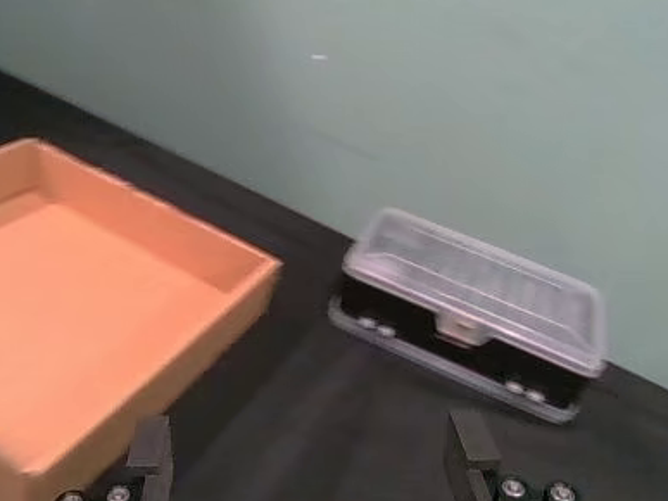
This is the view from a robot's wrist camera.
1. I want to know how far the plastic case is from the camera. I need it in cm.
about 40 cm
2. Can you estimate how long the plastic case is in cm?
about 16 cm
